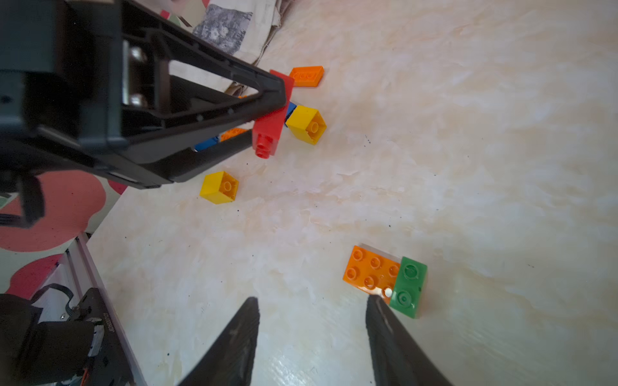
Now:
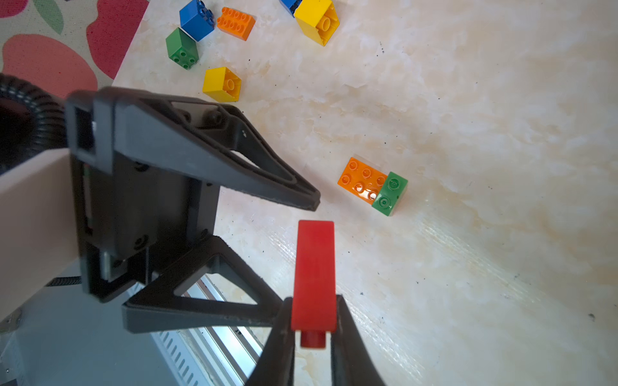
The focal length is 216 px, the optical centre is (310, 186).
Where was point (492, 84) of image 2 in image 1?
[485, 156]
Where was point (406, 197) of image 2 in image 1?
[429, 289]
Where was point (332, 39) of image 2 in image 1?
[321, 139]
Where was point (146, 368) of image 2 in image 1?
out of view
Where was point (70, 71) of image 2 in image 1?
[82, 191]
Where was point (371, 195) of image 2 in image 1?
[385, 291]
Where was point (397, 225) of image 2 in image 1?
[429, 331]
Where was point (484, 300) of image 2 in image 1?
out of view
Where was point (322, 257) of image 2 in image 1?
moved
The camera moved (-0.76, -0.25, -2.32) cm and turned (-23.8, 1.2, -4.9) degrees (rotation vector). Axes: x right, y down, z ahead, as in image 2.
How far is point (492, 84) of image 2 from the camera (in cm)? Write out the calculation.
Same point in image 1: (485, 156)
Lens distortion: small, but non-square pixels can throw off triangulation
Depth by eye ~ 20.0 cm
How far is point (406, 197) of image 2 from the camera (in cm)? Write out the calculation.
Same point in image 1: (429, 289)
Lens distortion: small, but non-square pixels can throw off triangulation
Depth by eye ~ 21.6 cm
